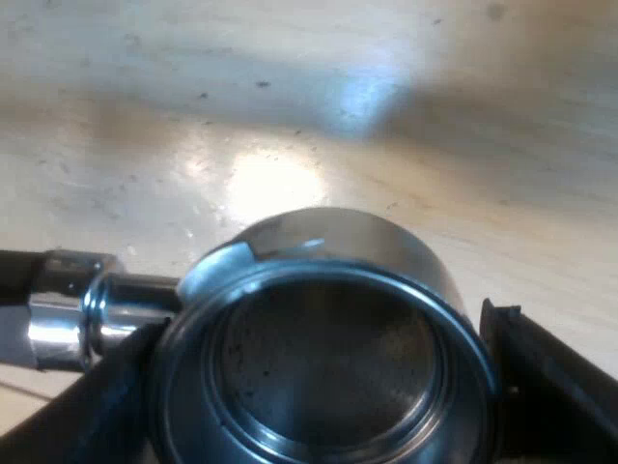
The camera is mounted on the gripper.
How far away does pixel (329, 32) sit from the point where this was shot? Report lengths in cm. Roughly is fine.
21 centimetres.
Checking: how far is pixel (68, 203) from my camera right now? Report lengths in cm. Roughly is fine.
26 centimetres.
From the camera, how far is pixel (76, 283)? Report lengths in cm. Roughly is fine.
12 centimetres.
